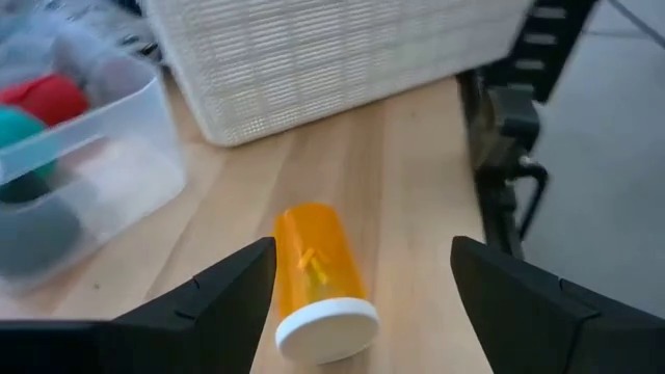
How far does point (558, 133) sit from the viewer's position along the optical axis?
1330 mm

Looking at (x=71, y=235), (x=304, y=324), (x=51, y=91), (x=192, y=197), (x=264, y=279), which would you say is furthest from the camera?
(x=51, y=91)

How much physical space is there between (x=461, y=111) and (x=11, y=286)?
339 mm

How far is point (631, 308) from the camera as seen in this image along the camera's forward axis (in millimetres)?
64

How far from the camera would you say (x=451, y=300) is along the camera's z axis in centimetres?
17.8

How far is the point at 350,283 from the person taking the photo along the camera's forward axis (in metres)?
0.15

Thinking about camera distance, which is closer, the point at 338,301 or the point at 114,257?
the point at 338,301

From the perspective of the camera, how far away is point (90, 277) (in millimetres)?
192

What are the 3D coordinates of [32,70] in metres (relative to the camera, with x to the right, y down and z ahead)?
(-0.259, -0.103, 0.285)

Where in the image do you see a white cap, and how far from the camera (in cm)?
(326, 326), 13.4 cm

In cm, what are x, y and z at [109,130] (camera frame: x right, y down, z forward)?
(-11.7, -3.1, 17.3)

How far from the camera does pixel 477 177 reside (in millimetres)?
236

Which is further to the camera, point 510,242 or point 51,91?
point 51,91

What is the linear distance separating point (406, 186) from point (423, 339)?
105mm

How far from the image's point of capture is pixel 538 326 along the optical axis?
69 mm

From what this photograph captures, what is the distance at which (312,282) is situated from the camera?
14.1 centimetres

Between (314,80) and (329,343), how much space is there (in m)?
0.18

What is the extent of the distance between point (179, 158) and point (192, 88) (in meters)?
0.05
